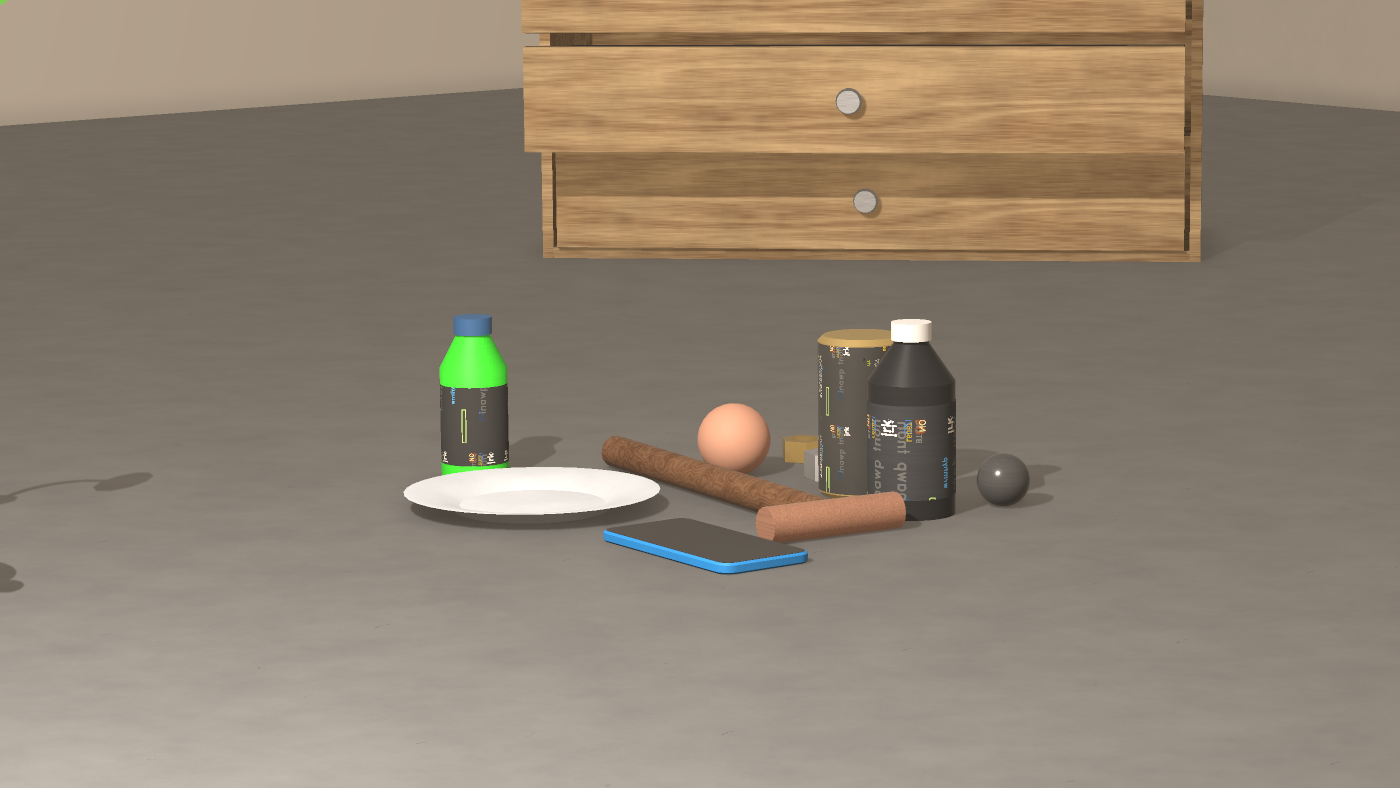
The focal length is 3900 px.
what is distance of the ball near [734, 438] to the camera
A. 6.30 m
B. 13.22 m
C. 27.74 m
D. 3.00 m
-> D. 3.00 m
From the image, estimate how long the bottle near [913, 424] really is.
A. 0.37 m
B. 0.09 m
C. 0.23 m
D. 0.15 m
-> D. 0.15 m
Straight-line distance, the ball near [734, 438] to the bottle near [913, 424]?
A. 0.40 m
B. 0.21 m
C. 0.11 m
-> B. 0.21 m
Judging by the image, how wide do you think the ball near [734, 438] is?
A. 0.03 m
B. 0.06 m
-> B. 0.06 m
i need the depth for the bottle near [913, 424]
A. 1.34 m
B. 0.64 m
C. 0.30 m
D. 2.84 m
-> D. 2.84 m
width of the bottle near [913, 424]?
A. 0.04 m
B. 0.18 m
C. 0.06 m
D. 0.11 m
-> C. 0.06 m
